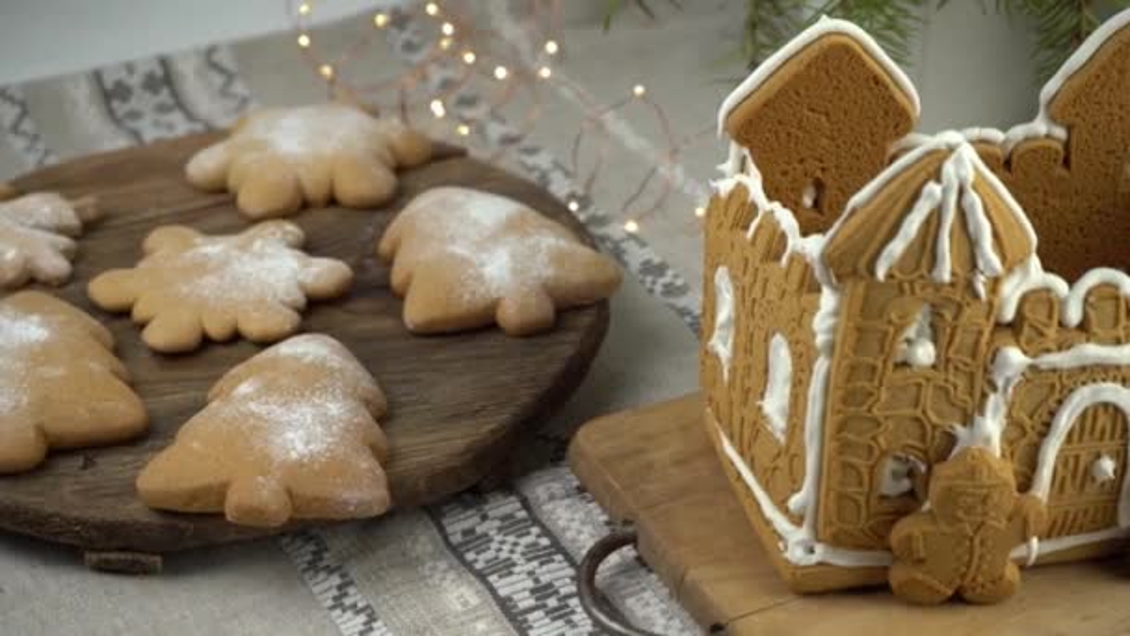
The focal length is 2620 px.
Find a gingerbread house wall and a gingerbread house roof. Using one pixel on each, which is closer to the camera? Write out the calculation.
Gingerbread house wall: at (753, 343), depth ≈ 83.3 cm
Gingerbread house roof: at (932, 220), depth ≈ 75.6 cm
Compare the depths: 75.6 < 83.3
Closer: gingerbread house roof
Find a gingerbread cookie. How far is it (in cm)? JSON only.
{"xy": [220, 285], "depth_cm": 99.0}
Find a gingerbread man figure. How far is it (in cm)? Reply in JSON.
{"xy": [965, 532], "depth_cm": 80.5}
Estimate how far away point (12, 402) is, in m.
0.91
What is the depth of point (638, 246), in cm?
112.1
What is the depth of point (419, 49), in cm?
130.2
